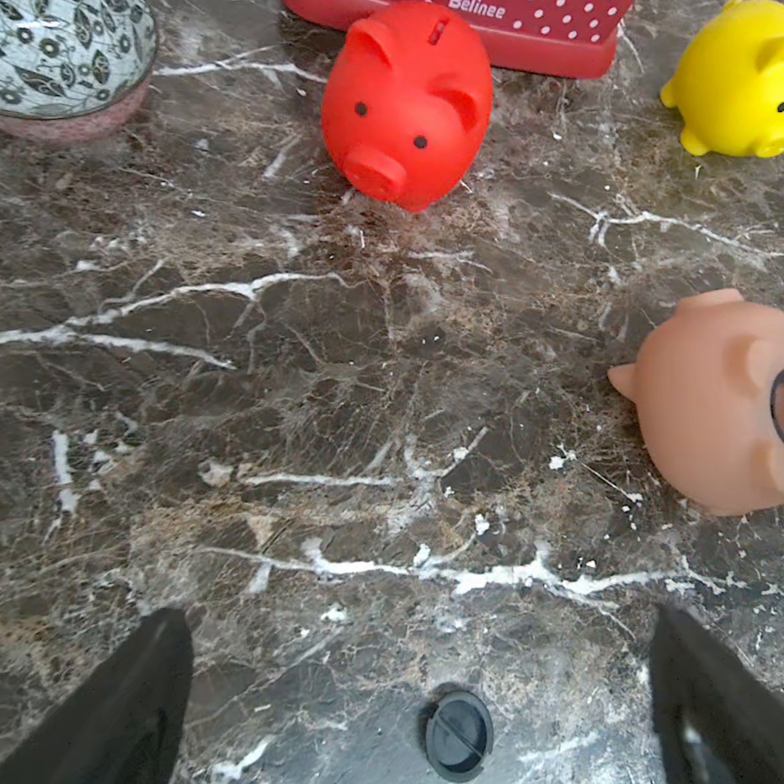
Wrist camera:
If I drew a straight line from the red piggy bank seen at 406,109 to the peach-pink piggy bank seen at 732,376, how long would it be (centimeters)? 21.9
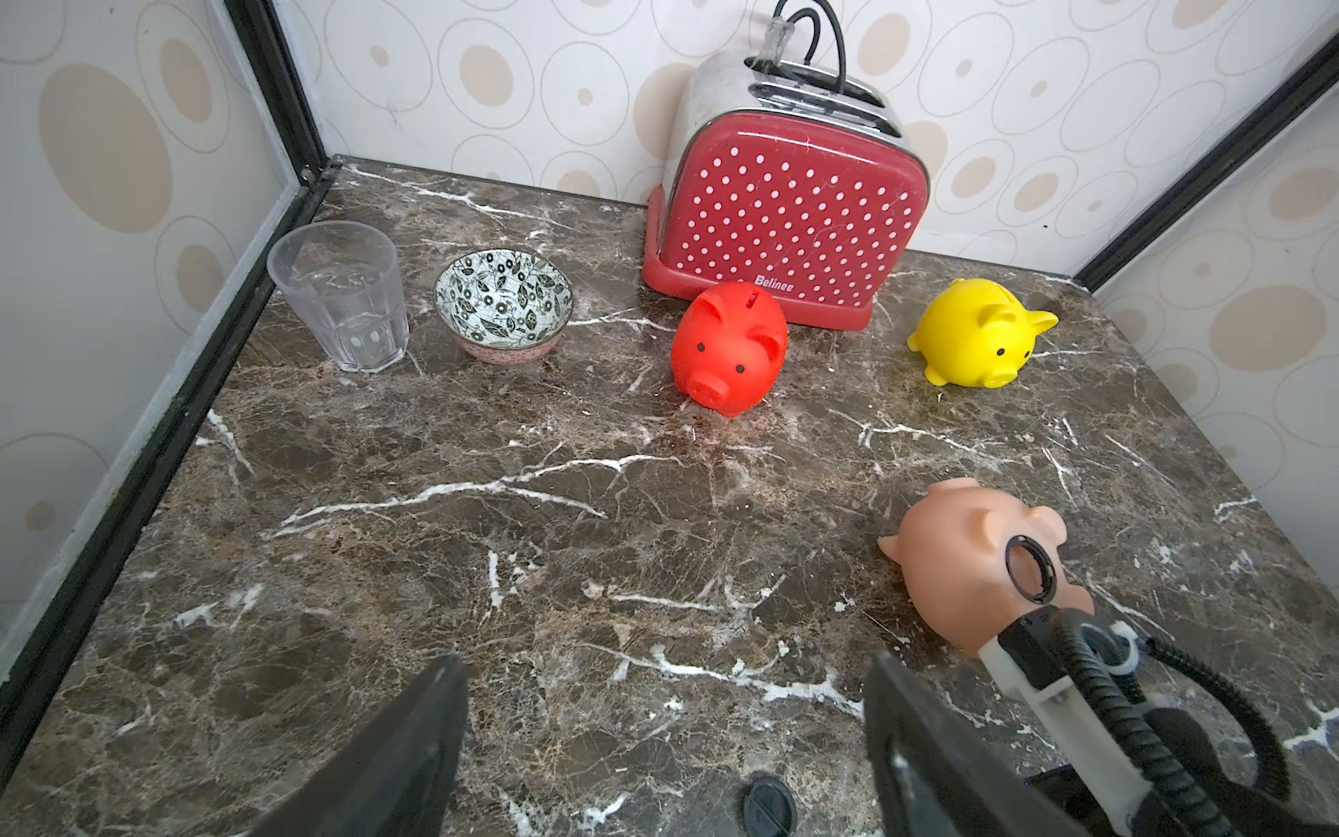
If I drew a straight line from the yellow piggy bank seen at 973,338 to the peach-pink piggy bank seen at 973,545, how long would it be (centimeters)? 26.0
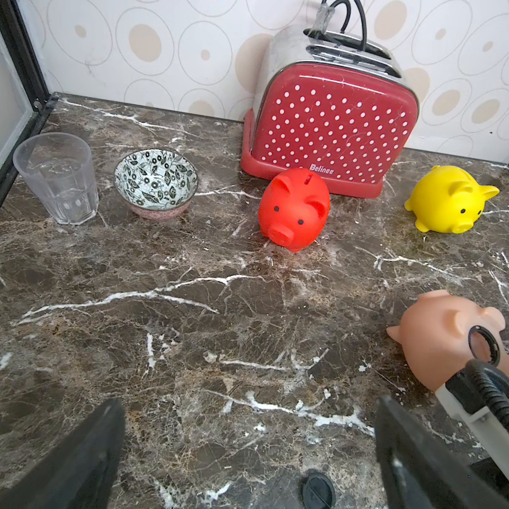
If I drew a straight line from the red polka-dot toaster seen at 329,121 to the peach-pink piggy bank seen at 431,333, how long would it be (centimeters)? 31.1
